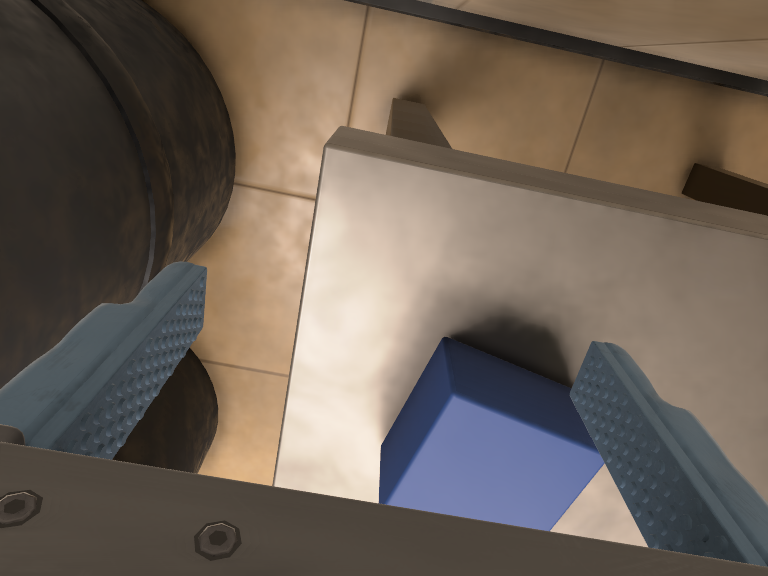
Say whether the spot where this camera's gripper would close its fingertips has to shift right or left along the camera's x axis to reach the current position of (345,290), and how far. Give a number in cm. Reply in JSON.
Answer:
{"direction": "left", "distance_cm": 2.1}

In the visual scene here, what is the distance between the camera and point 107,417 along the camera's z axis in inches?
3.77

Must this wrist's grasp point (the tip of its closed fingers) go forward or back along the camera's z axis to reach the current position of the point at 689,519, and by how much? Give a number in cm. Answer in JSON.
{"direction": "back", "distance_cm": 5.3}

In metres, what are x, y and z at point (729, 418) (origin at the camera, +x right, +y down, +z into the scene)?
(0.165, 0.062, 0.249)

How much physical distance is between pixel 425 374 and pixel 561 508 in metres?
0.08

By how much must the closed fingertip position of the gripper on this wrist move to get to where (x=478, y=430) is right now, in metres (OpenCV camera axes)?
(0.032, 0.041, 0.047)

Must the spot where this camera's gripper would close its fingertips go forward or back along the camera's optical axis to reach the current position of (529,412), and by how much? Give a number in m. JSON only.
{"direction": "forward", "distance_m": 0.052}

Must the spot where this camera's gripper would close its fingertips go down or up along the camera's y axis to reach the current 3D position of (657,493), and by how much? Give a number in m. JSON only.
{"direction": "down", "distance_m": 0.030}

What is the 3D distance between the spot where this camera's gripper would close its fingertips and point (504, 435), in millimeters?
77

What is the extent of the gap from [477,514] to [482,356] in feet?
0.21

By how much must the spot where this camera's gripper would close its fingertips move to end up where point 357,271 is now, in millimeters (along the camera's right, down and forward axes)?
(-15, -20, 70)

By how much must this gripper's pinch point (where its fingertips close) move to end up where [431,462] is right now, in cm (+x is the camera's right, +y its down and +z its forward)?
(1.5, 5.6, 5.4)

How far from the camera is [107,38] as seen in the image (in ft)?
2.14

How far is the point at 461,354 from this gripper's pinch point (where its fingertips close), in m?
0.08

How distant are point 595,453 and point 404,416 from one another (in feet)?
0.27

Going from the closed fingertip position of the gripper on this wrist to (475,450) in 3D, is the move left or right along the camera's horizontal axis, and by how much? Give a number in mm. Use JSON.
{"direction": "right", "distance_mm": 32}

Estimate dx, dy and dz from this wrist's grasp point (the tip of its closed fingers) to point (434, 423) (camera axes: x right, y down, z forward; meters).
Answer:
(0.015, 0.039, 0.048)

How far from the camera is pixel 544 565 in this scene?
0.06 metres

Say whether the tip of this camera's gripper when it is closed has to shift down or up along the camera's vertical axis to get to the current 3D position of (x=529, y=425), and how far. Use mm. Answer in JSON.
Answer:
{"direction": "down", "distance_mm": 39}

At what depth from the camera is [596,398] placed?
0.469 feet
